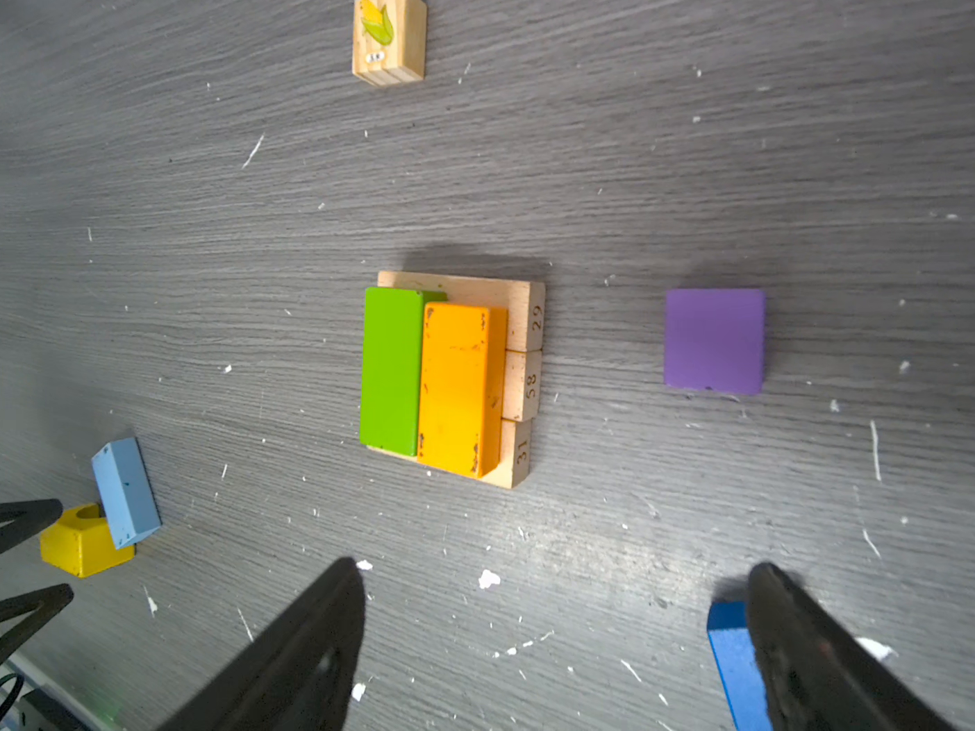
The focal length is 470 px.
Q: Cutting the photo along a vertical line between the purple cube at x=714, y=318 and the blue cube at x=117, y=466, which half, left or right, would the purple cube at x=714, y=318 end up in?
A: right
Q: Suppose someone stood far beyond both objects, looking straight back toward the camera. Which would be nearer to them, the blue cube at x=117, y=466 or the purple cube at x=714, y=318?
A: the blue cube
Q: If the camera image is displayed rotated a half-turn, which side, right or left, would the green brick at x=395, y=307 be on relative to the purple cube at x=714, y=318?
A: right
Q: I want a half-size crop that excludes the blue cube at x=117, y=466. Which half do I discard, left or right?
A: left
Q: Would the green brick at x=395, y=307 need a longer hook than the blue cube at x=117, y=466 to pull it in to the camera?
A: no
